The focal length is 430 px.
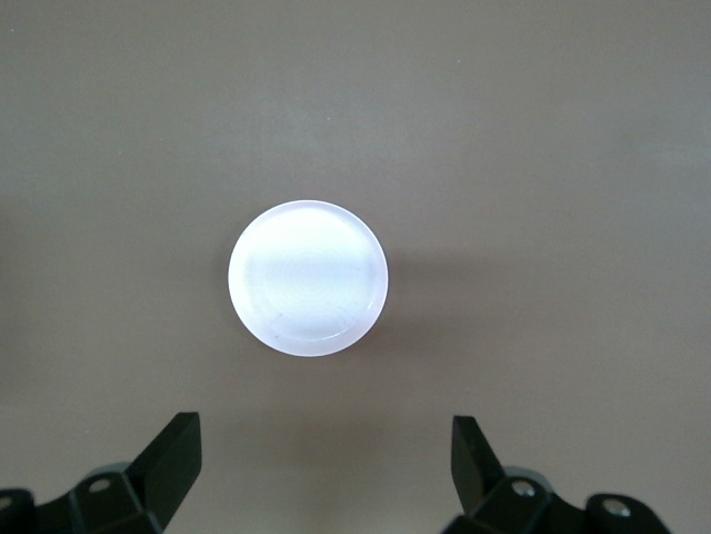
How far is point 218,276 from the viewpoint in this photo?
51.1 cm

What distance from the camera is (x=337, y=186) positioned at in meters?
0.497

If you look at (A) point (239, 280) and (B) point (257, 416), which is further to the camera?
(B) point (257, 416)

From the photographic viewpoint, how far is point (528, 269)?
0.521m

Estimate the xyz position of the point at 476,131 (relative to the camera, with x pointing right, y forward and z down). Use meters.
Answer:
(0.135, 0.492, -0.157)

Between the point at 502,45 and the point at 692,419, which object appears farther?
the point at 692,419

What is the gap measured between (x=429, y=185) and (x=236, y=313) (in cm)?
27.6

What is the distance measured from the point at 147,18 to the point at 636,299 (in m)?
0.657

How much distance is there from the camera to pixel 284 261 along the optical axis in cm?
50.6

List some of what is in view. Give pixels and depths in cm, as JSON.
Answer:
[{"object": "white plate", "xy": [309, 279], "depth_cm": 51.1}]

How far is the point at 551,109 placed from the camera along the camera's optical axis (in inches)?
19.29

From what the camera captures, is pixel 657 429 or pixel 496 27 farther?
pixel 657 429

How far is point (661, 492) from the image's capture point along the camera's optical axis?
57.0cm

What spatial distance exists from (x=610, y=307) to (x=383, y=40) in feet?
1.375

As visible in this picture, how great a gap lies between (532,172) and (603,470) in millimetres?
403

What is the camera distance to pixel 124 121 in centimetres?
47.8

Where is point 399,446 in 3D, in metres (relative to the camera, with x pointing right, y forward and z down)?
(0.053, 0.555, 0.230)

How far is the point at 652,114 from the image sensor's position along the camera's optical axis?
1.621 feet
